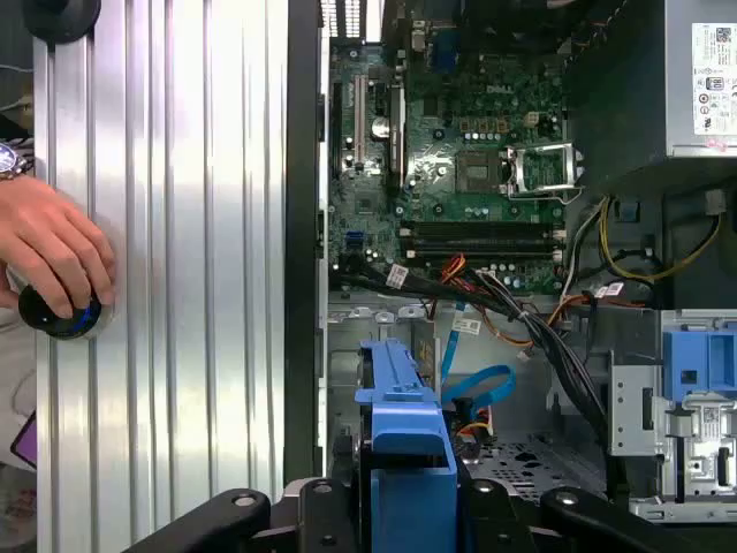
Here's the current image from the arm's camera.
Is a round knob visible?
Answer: yep
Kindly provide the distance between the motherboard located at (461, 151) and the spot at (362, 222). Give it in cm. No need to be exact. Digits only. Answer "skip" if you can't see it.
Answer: 12
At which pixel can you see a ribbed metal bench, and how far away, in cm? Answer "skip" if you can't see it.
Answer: (174, 230), 46 cm
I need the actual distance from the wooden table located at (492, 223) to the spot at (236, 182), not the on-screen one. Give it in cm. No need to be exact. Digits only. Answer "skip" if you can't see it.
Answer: skip
